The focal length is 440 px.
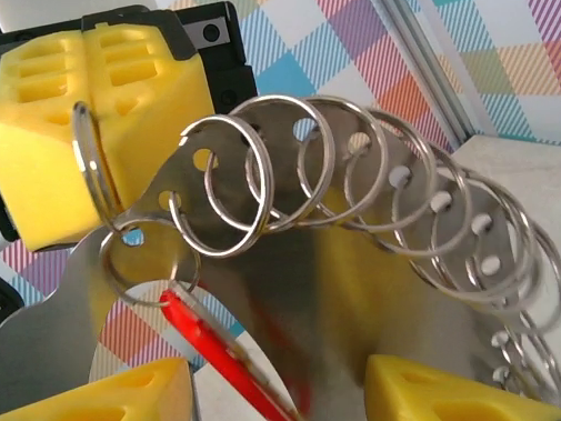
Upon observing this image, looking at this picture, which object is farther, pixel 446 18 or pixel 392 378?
pixel 446 18

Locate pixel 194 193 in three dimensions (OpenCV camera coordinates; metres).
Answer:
(-0.015, -0.003, 0.077)

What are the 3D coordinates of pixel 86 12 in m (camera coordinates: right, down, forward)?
(-0.063, -0.064, 0.140)

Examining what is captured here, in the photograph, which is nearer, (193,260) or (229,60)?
(193,260)

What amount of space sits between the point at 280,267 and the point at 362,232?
18 millimetres

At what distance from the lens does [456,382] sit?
0.075 m

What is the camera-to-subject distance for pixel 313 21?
0.770 meters

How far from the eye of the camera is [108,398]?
72 millimetres

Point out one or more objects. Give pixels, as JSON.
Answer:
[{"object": "keyring", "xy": [404, 249]}, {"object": "small ring", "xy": [136, 268]}]

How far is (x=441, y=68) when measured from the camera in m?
0.831

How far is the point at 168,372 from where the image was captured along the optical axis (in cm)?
8.1

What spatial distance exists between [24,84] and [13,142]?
18mm

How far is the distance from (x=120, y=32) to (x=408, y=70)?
32.24 inches

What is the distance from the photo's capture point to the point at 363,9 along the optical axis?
2.590ft

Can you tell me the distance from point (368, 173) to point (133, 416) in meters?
0.058

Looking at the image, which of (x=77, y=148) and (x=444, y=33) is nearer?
(x=77, y=148)

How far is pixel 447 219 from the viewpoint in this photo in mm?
91

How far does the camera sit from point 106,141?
0.073m
